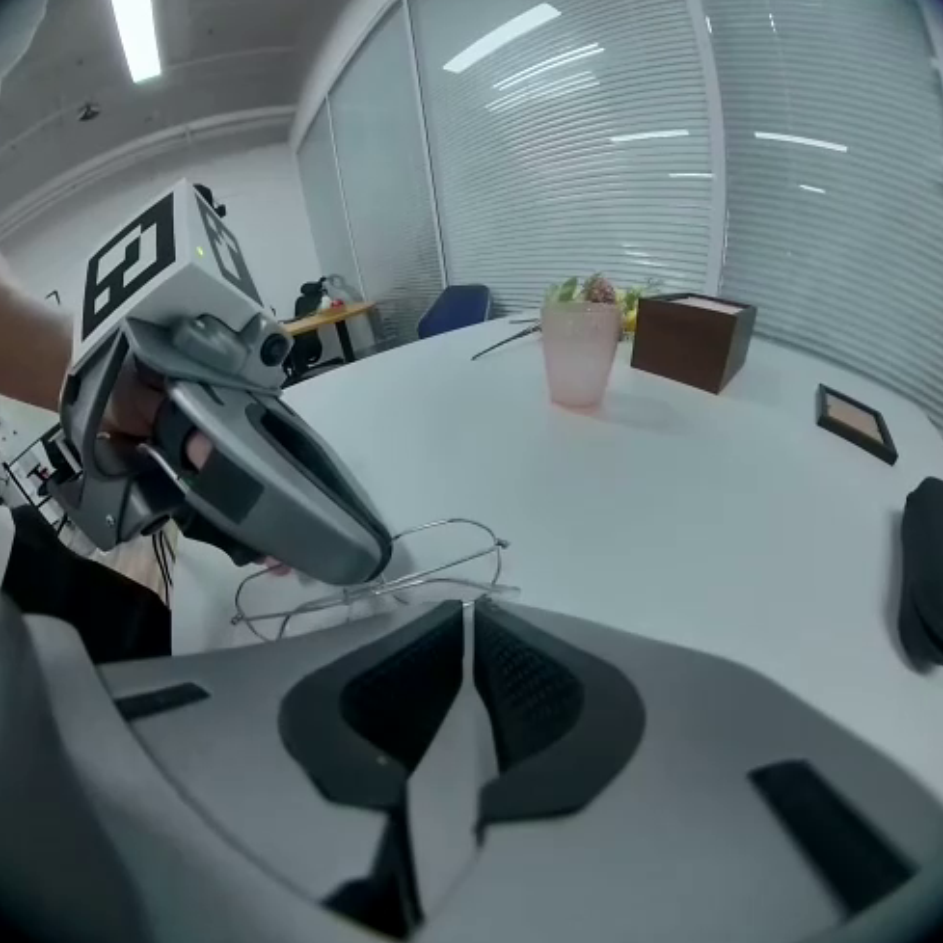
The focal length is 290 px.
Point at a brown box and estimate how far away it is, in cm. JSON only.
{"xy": [693, 342], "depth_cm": 28.6}
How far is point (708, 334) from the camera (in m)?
0.27
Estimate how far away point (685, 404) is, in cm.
28.0
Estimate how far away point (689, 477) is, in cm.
19.2
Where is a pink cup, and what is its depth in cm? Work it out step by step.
Position in the image: (581, 353)
Edges: (546, 354), (612, 354)
Span in pixels = 612 − 546 = 66 px
Real span ≈ 6.1 cm
Distance = focal length × real span ÷ span in pixels = 290 × 6.1 ÷ 66 = 26.8 cm
